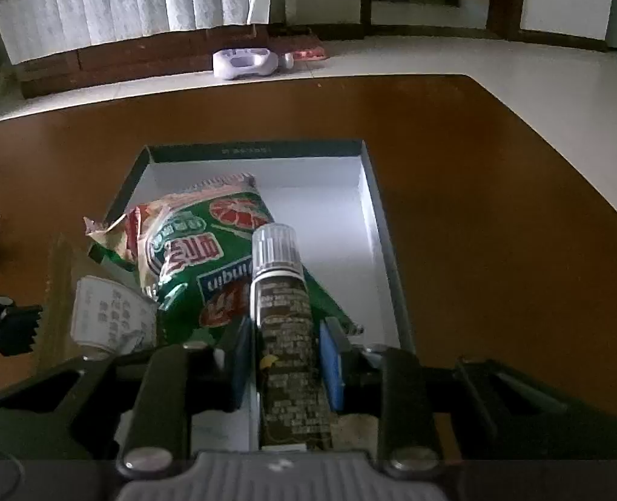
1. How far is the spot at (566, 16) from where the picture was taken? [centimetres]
Around 230.7 cm
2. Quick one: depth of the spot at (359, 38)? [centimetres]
Around 219.6 cm
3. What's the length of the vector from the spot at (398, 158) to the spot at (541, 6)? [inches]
Around 106.5 in
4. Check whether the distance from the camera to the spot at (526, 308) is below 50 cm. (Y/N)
Y
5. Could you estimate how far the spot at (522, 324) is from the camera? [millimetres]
Around 263 mm
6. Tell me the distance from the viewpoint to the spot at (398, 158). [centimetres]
Around 40.1 cm
